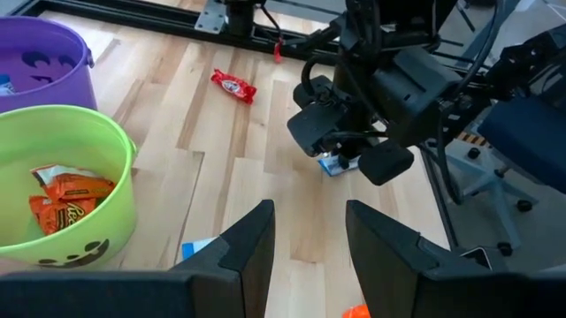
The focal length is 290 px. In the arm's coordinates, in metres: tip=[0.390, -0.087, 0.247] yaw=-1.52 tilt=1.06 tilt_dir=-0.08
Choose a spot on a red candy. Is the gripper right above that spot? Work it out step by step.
Red candy: at (231, 83)
Spot straight below the gripper: below the image
Offset right in the image ≈ -0.060 m
Offset up in the image ≈ 0.365 m
Image right, in the arm's axes = (cos(yaw), sin(yaw)) = (cos(-1.52), sin(-1.52)) = (0.051, -0.999)
Image up, in the arm's axes = (-sin(yaw), cos(yaw)) = (0.999, 0.051)
Move = offset right × image right + offset up × image up = -0.060 × (0.051, -0.999) + 0.365 × (0.999, 0.051) = (0.362, 0.079) m
New position = tip + move = (0.390, -0.087) + (0.362, 0.079) = (0.752, -0.008) m
Length of the move = √(0.362² + 0.079²) = 0.371 m
Lined up (within 0.02 m)? 0.371 ≥ 0.02, so no
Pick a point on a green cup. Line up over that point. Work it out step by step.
Green cup: at (64, 135)
Spot straight below the gripper: below the image
Offset right in the image ≈ -0.213 m
Offset up in the image ≈ 0.158 m
Image right, in the arm's axes = (cos(yaw), sin(yaw)) = (cos(-1.52), sin(-1.52)) = (0.051, -0.999)
Image up, in the arm's axes = (-sin(yaw), cos(yaw)) = (0.999, 0.051)
Move = offset right × image right + offset up × image up = -0.213 × (0.051, -0.999) + 0.158 × (0.999, 0.051) = (0.147, 0.221) m
New position = tip + move = (0.390, -0.087) + (0.147, 0.221) = (0.537, 0.134) m
Length of the move = √(0.147² + 0.221²) = 0.265 m
Lined up before the move (within 0.02 m)? 0.265 ≥ 0.02, so no
